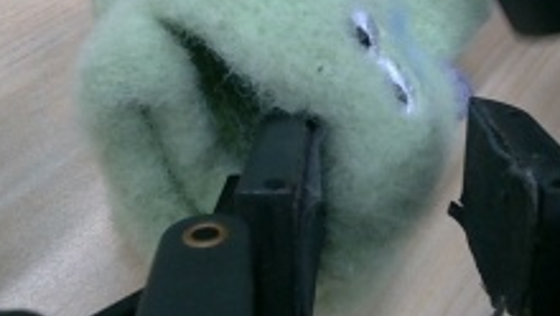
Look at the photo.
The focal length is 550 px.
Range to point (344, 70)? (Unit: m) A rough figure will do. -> 0.09 metres
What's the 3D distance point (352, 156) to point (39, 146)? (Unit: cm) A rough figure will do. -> 9 centimetres
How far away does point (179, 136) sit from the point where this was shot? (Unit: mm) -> 104 millimetres
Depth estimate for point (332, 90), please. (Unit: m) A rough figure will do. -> 0.09 metres
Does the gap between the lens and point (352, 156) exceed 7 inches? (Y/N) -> N
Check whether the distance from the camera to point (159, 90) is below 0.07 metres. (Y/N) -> N
